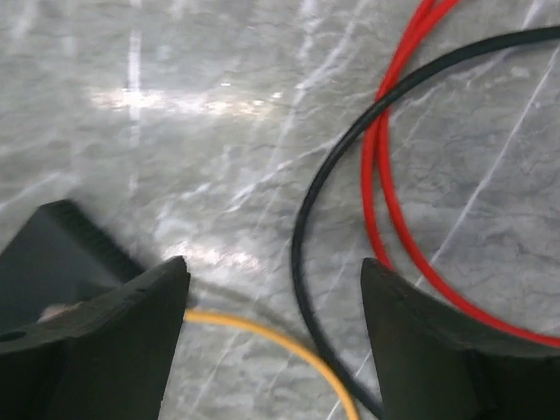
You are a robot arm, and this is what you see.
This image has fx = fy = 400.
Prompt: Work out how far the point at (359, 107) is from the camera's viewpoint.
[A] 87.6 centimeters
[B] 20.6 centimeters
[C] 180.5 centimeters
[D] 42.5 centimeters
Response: [B]

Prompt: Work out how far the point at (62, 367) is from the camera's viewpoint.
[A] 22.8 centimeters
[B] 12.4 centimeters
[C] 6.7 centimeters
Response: [C]

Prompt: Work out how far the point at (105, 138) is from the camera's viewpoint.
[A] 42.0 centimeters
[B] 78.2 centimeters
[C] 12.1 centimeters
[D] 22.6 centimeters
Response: [D]

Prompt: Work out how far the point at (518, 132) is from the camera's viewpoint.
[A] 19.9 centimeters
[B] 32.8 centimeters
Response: [A]

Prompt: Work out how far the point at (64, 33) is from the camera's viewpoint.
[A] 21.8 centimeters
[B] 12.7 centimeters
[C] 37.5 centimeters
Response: [A]

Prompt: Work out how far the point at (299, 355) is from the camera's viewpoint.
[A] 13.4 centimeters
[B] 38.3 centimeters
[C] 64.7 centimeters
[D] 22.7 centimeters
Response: [D]

